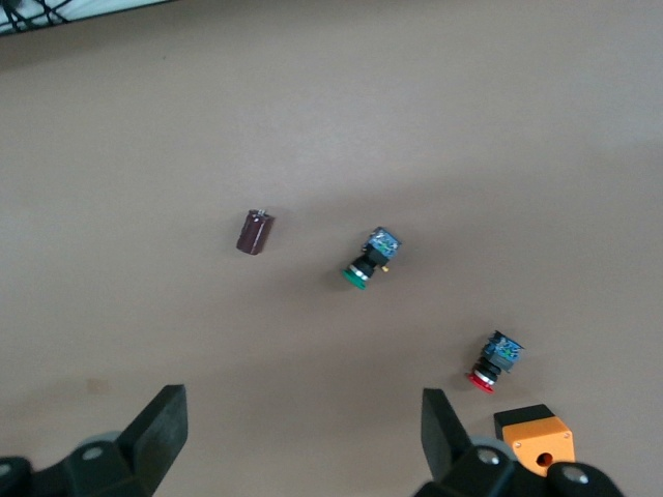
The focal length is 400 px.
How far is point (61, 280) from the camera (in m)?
0.53
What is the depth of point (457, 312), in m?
0.54
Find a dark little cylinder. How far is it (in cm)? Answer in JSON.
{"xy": [259, 222], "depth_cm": 49.4}
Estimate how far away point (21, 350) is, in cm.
55.1
